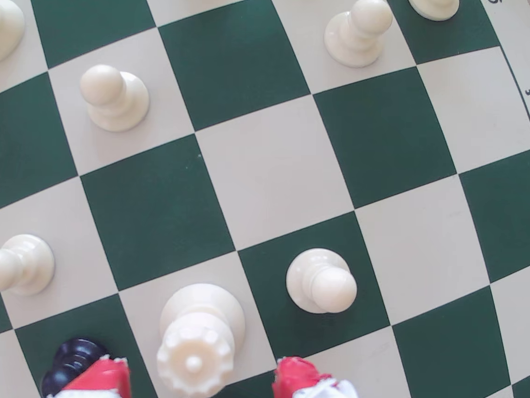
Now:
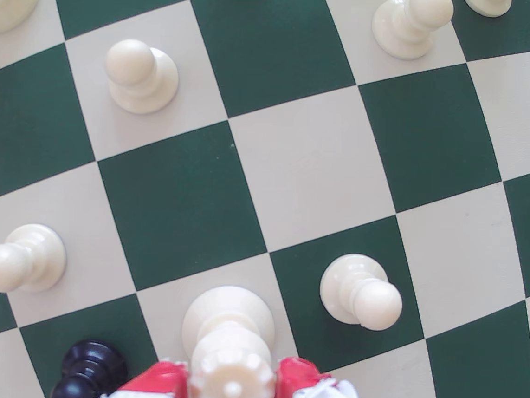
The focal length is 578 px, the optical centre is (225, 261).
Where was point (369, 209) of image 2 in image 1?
[327, 205]
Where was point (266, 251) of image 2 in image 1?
[234, 249]
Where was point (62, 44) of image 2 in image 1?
[46, 73]
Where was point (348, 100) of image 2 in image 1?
[304, 109]
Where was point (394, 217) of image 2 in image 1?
[353, 213]
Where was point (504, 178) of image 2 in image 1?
[459, 170]
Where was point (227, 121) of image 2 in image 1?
[194, 134]
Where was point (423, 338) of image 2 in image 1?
[389, 325]
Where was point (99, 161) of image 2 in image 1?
[81, 176]
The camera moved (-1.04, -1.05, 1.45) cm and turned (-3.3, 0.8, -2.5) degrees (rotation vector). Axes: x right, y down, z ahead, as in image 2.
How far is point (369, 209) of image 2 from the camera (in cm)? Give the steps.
Match in image 1: (327, 205)
Lens distortion: small
Corrected for the turn = (327, 205) rotated by (3.3, -0.8, 2.5) degrees = (322, 176)
Parallax in x = 322 - 369 = -47 px
Pixels from centre = 322 - 225 = 97 px
Depth = (focal length * move right - pixels from centre * move ahead) / parallax = (578 * (-1.04) - 97 * 1.45) / (-47) = (-601.12 - 140.65) / (-47) = -741.77 / (-47) = 15.8 cm
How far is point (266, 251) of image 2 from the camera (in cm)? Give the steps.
Match in image 1: (234, 249)
Lens distortion: small
Corrected for the turn = (234, 249) rotated by (3.3, -0.8, 2.5) degrees = (227, 216)
Parallax in x = 227 - 266 = -39 px
Pixels from centre = 227 - 225 = 2 px
Depth = (focal length * move right - pixels from centre * move ahead) / parallax = (578 * (-1.04) - 2 * 1.45) / (-39) = (-601.12 - 2.9) / (-39) = -604.02 / (-39) = 15.5 cm
